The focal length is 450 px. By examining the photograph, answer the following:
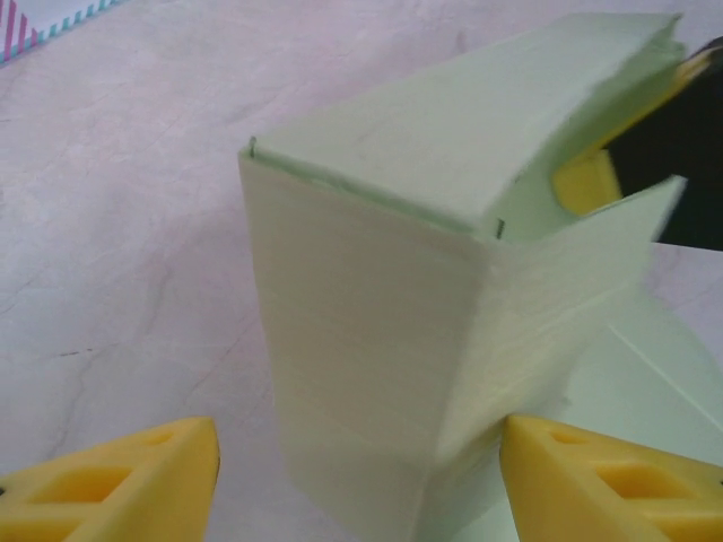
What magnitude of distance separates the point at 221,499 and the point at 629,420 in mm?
198

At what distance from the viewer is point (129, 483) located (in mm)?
64

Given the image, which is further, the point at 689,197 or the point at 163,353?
the point at 163,353

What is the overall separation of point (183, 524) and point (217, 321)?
17.6cm

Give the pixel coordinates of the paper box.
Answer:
(373, 328)

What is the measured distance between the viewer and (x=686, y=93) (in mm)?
126

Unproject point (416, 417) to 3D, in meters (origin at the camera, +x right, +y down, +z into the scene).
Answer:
(0.011, 0.027, 0.082)

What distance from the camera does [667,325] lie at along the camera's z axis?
233 mm

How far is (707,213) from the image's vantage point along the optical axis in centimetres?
13.8

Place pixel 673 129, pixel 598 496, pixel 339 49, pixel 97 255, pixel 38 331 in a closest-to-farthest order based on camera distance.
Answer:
pixel 598 496 → pixel 673 129 → pixel 38 331 → pixel 97 255 → pixel 339 49

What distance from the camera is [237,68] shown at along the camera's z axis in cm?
33.9

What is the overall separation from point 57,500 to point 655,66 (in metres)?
0.19

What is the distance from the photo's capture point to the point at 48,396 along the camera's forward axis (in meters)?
0.23

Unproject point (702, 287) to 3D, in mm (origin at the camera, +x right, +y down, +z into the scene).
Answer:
(191, 8, 242)

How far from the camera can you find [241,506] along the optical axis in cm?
20.4

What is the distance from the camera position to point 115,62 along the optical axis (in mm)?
348

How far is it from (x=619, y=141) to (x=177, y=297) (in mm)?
225

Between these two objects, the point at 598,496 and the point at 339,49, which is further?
the point at 339,49
